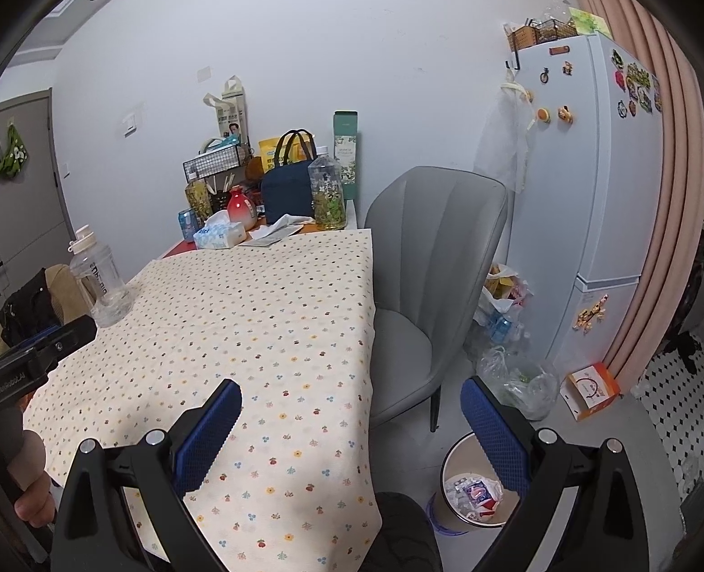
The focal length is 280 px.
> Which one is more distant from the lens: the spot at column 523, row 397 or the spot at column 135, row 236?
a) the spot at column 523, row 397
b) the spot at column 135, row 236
b)
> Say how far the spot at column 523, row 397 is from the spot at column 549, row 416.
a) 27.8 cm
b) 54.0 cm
a)
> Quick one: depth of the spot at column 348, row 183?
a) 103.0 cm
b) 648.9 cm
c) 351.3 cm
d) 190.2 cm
a)
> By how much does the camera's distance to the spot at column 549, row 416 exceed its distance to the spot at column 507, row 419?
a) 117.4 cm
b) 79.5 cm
b)
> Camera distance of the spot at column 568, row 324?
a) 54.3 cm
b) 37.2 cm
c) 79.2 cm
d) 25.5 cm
c)
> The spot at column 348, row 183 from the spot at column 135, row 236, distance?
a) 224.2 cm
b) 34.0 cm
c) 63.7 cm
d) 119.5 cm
d)
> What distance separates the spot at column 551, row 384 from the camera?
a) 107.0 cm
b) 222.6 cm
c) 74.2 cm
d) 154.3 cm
c)
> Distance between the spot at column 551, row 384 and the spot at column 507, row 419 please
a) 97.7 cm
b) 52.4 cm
a)
